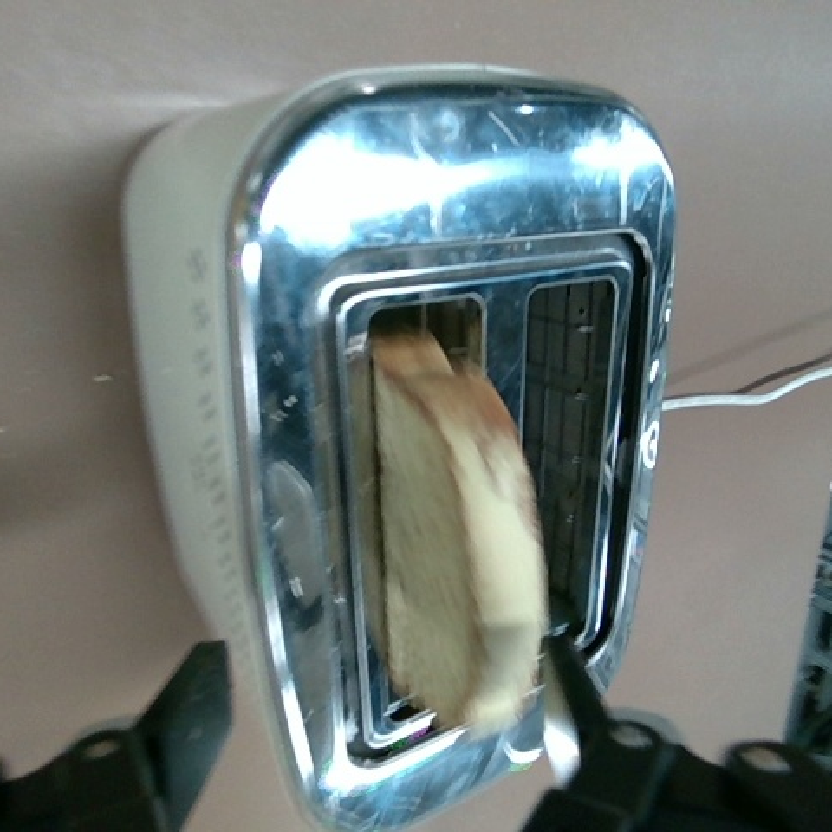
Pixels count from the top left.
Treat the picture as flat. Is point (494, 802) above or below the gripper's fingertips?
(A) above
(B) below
B
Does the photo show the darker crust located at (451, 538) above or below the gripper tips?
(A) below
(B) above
B
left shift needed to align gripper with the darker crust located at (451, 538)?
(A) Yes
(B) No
B
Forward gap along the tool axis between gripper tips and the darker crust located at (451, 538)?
6 millimeters
